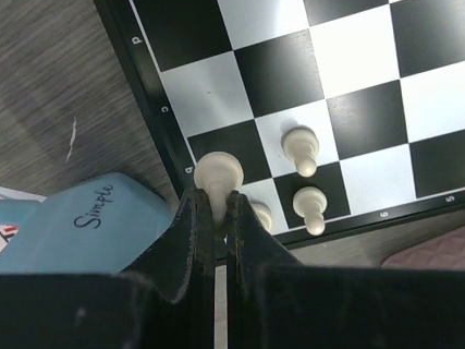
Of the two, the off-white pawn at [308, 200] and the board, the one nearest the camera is the board.
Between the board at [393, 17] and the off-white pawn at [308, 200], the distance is nine centimetres.
